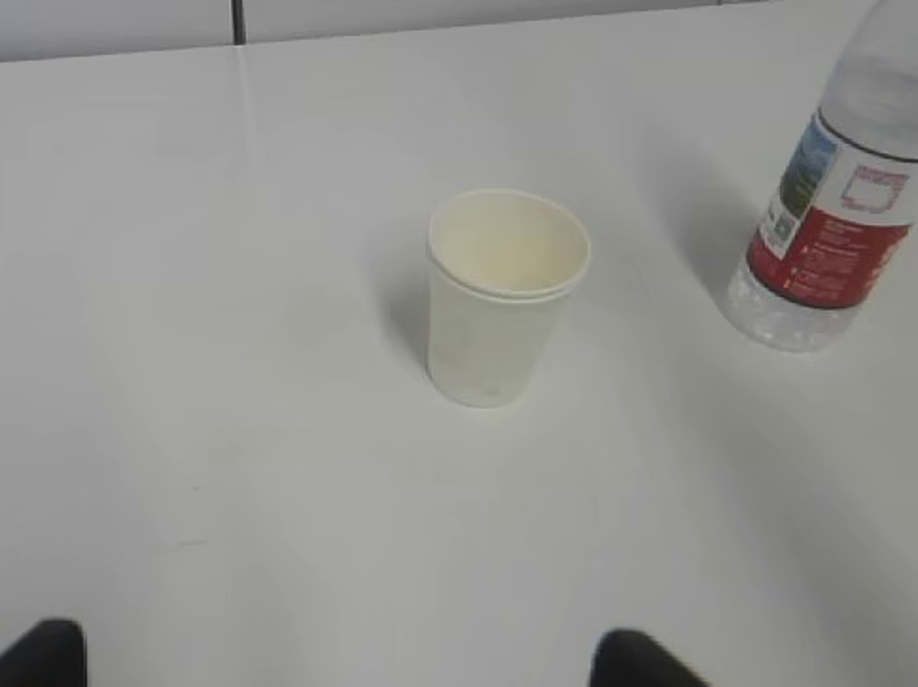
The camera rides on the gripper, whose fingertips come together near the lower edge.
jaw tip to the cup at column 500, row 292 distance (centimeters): 28.5
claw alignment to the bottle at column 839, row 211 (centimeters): 22.4 to the right, then 1.0 up
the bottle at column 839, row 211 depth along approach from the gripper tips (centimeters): 32.7
